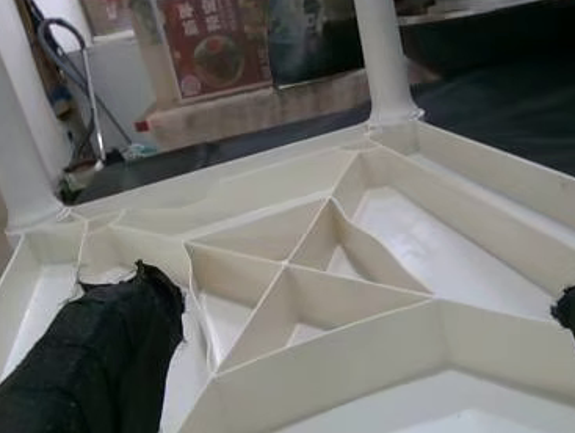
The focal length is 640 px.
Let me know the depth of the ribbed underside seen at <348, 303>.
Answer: 30.2 cm
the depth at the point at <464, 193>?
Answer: 39.8 cm
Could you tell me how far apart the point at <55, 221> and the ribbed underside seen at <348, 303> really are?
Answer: 30.6 cm
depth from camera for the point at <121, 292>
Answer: 9.1 cm
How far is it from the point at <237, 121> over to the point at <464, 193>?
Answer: 78.2 cm
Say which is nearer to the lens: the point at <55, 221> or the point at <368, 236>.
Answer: the point at <368, 236>
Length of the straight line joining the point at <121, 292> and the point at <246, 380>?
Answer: 16.7 cm
